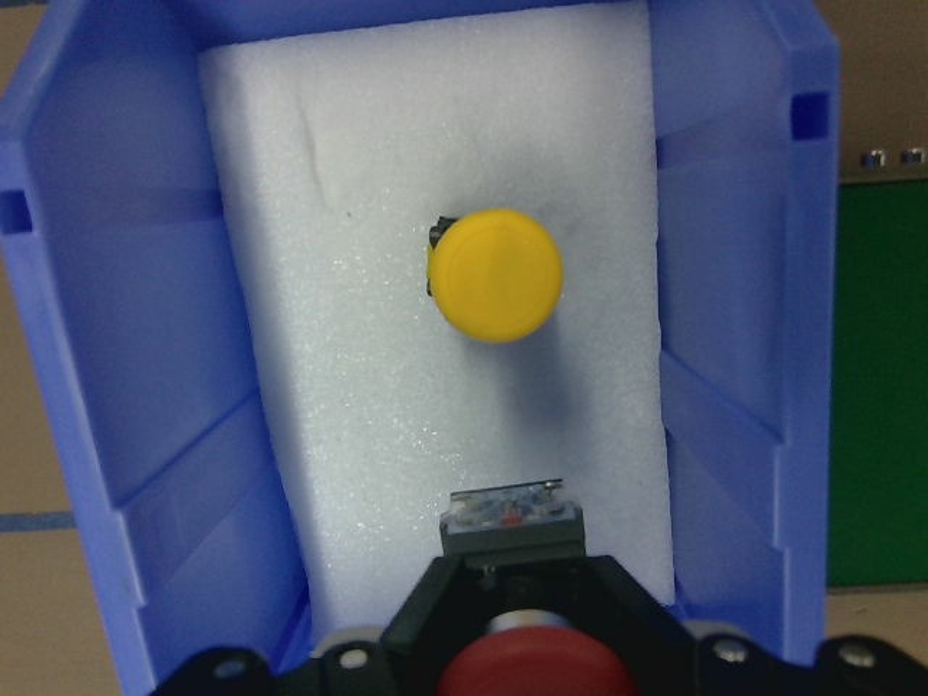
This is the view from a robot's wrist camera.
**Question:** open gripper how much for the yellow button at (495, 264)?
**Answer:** Just about 3.8 cm.

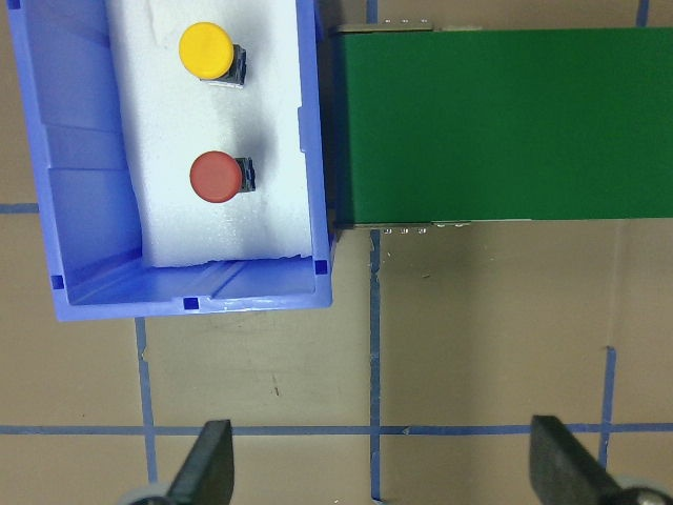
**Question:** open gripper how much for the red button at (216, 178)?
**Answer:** Just about 3.8 cm.

